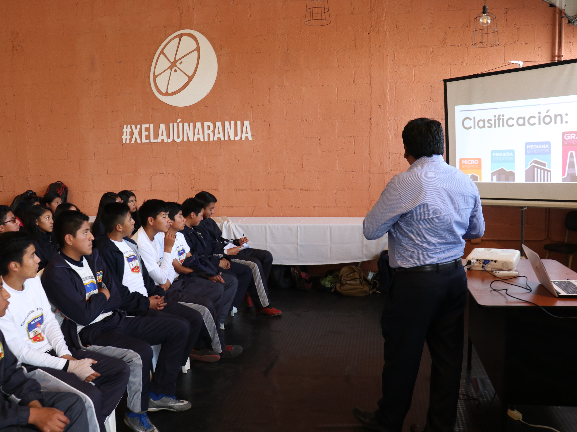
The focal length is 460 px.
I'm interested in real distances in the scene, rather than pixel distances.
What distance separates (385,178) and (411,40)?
1409mm

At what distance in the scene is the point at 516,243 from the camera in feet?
15.2

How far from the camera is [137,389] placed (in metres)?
2.16

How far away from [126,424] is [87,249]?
2.94 feet

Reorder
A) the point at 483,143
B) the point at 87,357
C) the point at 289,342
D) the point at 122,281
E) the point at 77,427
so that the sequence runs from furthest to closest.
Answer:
the point at 483,143 > the point at 289,342 > the point at 122,281 > the point at 87,357 > the point at 77,427

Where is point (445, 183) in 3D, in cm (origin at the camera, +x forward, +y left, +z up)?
(193, -65, 13)

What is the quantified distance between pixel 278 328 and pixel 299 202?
1.80m

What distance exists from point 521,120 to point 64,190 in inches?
195

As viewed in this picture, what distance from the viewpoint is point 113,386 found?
6.40ft

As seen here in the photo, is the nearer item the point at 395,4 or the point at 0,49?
the point at 395,4

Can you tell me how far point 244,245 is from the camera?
4286 millimetres

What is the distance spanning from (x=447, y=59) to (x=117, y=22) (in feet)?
12.1

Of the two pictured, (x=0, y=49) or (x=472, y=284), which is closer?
(x=472, y=284)

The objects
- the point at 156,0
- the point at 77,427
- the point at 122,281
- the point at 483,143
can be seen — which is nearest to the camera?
the point at 77,427

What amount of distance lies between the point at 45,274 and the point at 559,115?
3912 mm

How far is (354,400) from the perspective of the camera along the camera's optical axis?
98.5 inches

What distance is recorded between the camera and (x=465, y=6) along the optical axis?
457cm

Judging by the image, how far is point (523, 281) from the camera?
2367 mm

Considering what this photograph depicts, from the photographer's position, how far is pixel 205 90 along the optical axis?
16.9ft

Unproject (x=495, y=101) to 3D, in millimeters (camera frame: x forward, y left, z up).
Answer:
(4128, -1821, 1009)

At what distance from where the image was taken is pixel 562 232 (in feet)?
14.8

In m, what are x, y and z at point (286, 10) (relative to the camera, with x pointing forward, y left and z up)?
(4.91, 0.03, 2.19)

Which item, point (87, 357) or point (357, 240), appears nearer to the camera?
point (87, 357)
